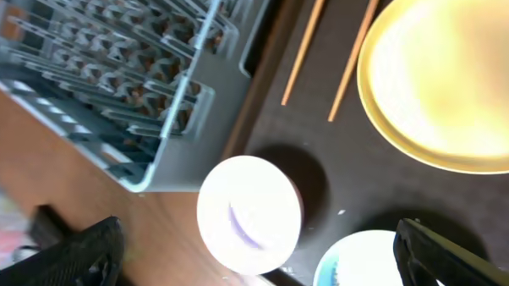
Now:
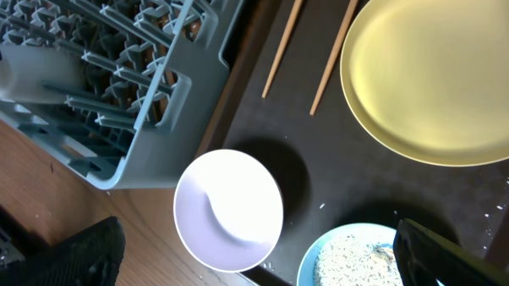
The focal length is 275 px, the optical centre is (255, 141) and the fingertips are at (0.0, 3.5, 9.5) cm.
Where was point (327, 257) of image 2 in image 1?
[345, 262]
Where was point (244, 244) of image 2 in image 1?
[265, 248]
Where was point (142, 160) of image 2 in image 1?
[170, 165]
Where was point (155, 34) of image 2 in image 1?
[180, 48]
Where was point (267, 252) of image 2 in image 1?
[287, 256]
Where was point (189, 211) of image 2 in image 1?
[212, 215]
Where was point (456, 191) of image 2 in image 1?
[483, 201]
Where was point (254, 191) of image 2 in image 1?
[273, 197]
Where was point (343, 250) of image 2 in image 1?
[361, 255]
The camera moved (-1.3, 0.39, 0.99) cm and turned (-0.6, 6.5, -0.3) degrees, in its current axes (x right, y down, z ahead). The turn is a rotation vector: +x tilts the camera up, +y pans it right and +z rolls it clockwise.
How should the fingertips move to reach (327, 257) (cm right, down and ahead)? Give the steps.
In image 1: (345, 262)
Lens distortion: small
With the camera's turn undone = (345, 262) rotated by (0.6, -6.5, 0.3) degrees = (311, 255)
Parallax in x = 311 - 327 = -16 px
Pixels from centre = 311 - 255 = 56 px
Depth = (focal length * move right - pixels from centre * move ahead) / parallax = (275 * (-1.3) - 56 * 0.99) / (-16) = (-357.5 - 55.44) / (-16) = -412.94 / (-16) = 25.8 cm
Right of the camera = (x - centre x) * depth / focal length = (327 - 255) * 25.8 / 275 = 6.8 cm
Down from the camera = (y - centre y) * depth / focal length = (257 - 141) * 25.8 / 275 = 10.9 cm
From the fingertips = (right, down, depth) - fingertips = (6.8, 10.9, 25.8) - (0.0, 3.5, 9.5) = (6.8, 7.4, 16.3) cm
Is that point where the fingertips would close? no
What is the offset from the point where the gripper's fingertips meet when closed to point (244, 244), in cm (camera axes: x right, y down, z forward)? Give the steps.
In image 1: (265, 248)
Lens distortion: small
With the camera's turn undone = (265, 248) rotated by (0.6, -6.5, 0.3) degrees = (233, 245)
Parallax in x = 233 - 244 = -11 px
Pixels from centre = 233 - 255 = -22 px
Depth = (focal length * move right - pixels from centre * move ahead) / parallax = (275 * (-1.3) - (-22) * 0.99) / (-11) = (-357.5 - (-21.78)) / (-11) = -335.72 / (-11) = 30.5 cm
Right of the camera = (x - centre x) * depth / focal length = (244 - 255) * 30.5 / 275 = -1.2 cm
Down from the camera = (y - centre y) * depth / focal length = (244 - 141) * 30.5 / 275 = 11.4 cm
From the fingertips = (right, down, depth) - fingertips = (-1.2, 11.4, 30.5) - (0.0, 3.5, 9.5) = (-1.2, 7.9, 21.0) cm
Is that point where the fingertips would close? no
